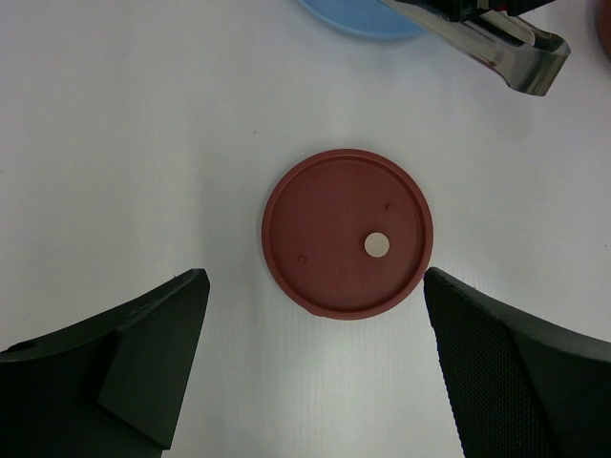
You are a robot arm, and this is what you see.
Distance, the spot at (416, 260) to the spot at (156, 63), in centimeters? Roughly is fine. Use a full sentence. A straight line from the spot at (416, 260) to the spot at (156, 63) would be 29 cm long.
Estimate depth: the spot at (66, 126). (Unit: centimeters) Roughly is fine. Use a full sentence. In camera coordinates, the spot at (66, 126) has a depth of 33 cm.
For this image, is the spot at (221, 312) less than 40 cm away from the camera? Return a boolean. true
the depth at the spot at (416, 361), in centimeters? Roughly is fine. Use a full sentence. The camera sees the spot at (416, 361) at a depth of 32 cm.
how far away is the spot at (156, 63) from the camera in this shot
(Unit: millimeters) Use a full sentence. The z-distance from the camera to the spot at (156, 63) is 335 mm.
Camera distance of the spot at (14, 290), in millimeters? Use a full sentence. In camera coordinates, the spot at (14, 290) has a depth of 315 mm.
